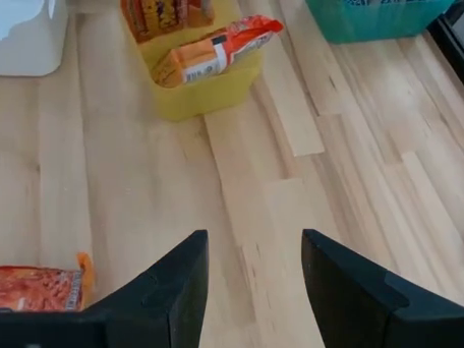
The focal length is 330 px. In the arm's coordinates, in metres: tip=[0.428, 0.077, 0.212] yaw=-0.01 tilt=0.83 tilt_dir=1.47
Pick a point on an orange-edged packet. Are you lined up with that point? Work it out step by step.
Orange-edged packet: at (7, 288)
Going straight down, the gripper lands at: (215, 311)
Offset right in the picture ≈ -0.165 m
Offset up in the picture ≈ 0.009 m
Picture right, in the arm's axes = (cos(yaw), sin(yaw)) = (cos(-0.01), sin(-0.01)) = (1.000, -0.010)
Picture up, in the arm's axes = (-sin(yaw), cos(yaw)) = (0.010, 1.000)
Move = offset right * picture right + offset up * picture up = -0.165 * (1.000, -0.010) + 0.009 * (0.010, 1.000) = (-0.165, 0.011) m
Target = tip + move = (0.428, 0.077) + (-0.165, 0.011) = (0.263, 0.088) m
Length of the move = sqrt((-0.165)^2 + 0.011^2) = 0.165 m
Lined up (within 0.02 m)? 0.165 >= 0.02, so no
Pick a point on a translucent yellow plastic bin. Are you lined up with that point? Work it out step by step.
Translucent yellow plastic bin: at (220, 92)
Going straight down, the gripper lands at: (215, 311)
Offset right in the picture ≈ -0.002 m
Offset up in the picture ≈ 0.220 m
Picture right, in the arm's axes = (cos(yaw), sin(yaw)) = (cos(-0.01), sin(-0.01)) = (1.000, -0.010)
Picture up, in the arm's axes = (-sin(yaw), cos(yaw)) = (0.010, 1.000)
Move = offset right * picture right + offset up * picture up = -0.002 * (1.000, -0.010) + 0.220 * (0.010, 1.000) = (0.000, 0.220) m
Target = tip + move = (0.428, 0.077) + (0.000, 0.220) = (0.428, 0.297) m
Length of the move = sqrt(0.000^2 + 0.220^2) = 0.220 m
Lined up (within 0.02 m)? 0.220 >= 0.02, so no
